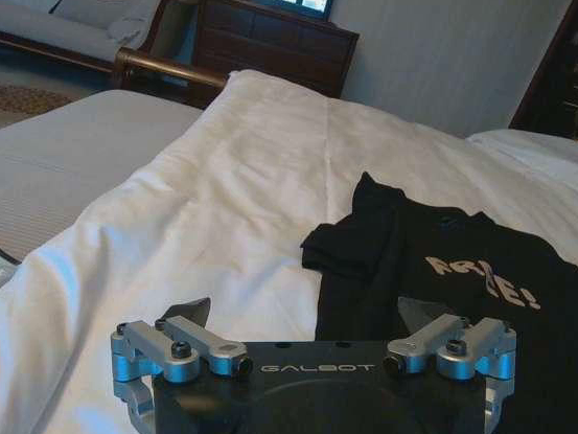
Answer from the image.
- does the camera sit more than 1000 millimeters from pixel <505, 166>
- yes
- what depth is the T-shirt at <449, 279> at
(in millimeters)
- ~503 millimeters
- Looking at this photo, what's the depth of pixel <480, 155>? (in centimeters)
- ~138.7 centimeters
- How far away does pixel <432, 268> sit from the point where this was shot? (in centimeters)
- ~51.7 centimeters
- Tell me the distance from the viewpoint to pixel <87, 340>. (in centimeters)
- ~33.7 centimeters
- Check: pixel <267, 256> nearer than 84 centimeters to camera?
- yes
